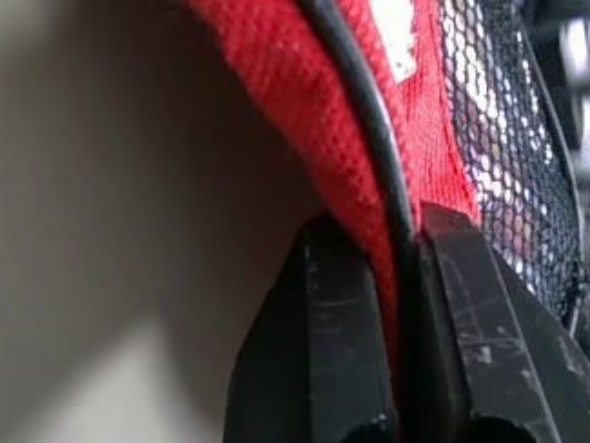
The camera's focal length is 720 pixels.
| the spot at x=276, y=414 z-depth | 6.3 cm |
| the spot at x=238, y=371 camera depth | 6.8 cm |
| depth reading for the spot at x=561, y=351 | 6.8 cm |
| the spot at x=333, y=226 depth (from camera) | 8.0 cm |
| the spot at x=456, y=360 distance to camera | 6.6 cm |
| viewer distance to the spot at x=13, y=118 | 8.4 cm |
| range to the spot at x=291, y=4 | 6.4 cm |
